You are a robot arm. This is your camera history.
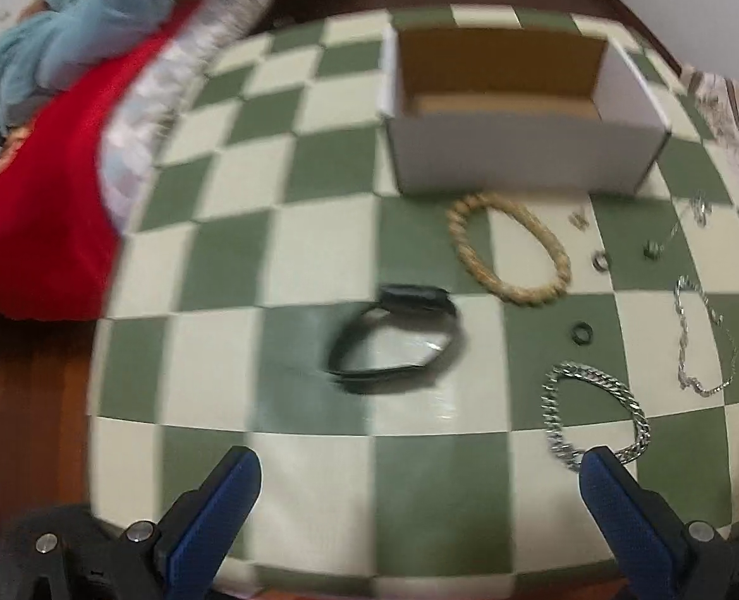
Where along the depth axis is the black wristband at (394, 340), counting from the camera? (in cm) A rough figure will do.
around 22 cm

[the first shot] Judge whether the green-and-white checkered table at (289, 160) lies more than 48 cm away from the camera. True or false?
false

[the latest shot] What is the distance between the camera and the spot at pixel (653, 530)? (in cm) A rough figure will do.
around 6 cm

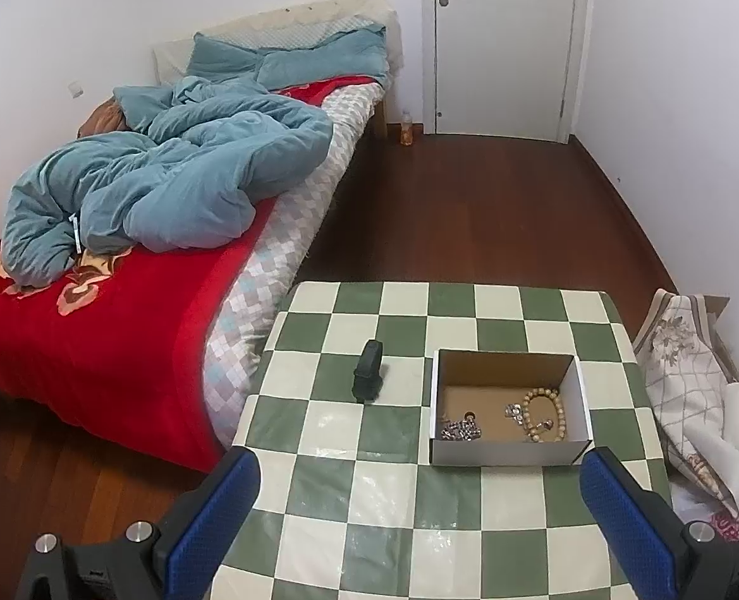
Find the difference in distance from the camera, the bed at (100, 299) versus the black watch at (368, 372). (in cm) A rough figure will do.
around 18 cm

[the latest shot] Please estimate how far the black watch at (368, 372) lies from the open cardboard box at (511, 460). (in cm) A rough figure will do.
around 20 cm

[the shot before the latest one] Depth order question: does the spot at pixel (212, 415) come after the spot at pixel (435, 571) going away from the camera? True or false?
true

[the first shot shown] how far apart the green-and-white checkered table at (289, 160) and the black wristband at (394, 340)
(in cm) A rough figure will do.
around 18 cm

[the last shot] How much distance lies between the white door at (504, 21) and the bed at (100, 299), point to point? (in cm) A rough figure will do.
around 229 cm

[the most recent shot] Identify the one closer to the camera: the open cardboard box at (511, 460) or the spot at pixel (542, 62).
the open cardboard box at (511, 460)

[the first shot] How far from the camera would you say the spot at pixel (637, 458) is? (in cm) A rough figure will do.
around 17 cm

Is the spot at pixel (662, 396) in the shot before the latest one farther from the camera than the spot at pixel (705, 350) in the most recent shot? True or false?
false

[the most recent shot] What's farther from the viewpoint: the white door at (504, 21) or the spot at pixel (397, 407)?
the white door at (504, 21)

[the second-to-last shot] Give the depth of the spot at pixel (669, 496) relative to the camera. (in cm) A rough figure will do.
around 15 cm

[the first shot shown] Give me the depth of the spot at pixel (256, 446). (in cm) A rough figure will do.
around 21 cm

